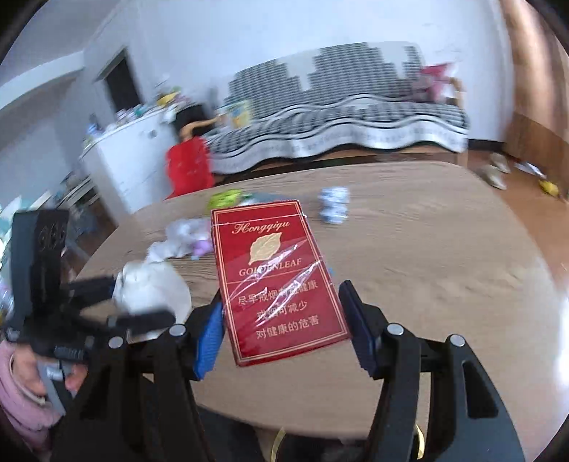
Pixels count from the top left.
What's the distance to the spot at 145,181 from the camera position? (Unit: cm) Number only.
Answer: 143.1
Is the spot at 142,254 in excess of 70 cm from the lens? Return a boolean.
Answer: False
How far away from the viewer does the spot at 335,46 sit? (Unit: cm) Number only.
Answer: 114.7
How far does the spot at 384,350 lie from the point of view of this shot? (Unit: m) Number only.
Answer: 0.066
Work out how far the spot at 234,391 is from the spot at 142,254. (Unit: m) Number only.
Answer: 0.437
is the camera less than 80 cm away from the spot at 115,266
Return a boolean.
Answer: True
